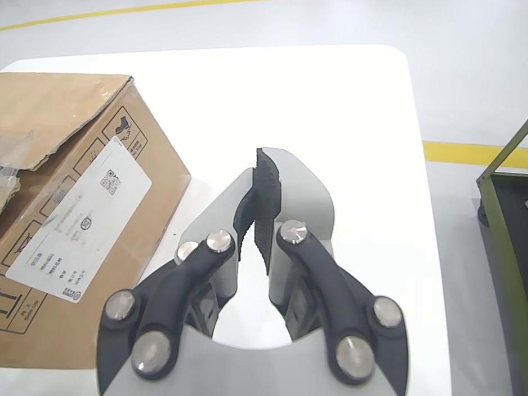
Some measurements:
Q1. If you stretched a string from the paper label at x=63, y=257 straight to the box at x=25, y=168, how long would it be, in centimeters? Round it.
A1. roughly 7 centimeters

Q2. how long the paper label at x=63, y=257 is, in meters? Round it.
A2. Estimated 0.13 meters.

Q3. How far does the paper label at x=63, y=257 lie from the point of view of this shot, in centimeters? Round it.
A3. It's about 21 centimeters away.

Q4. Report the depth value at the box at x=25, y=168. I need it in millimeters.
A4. About 179 millimeters.

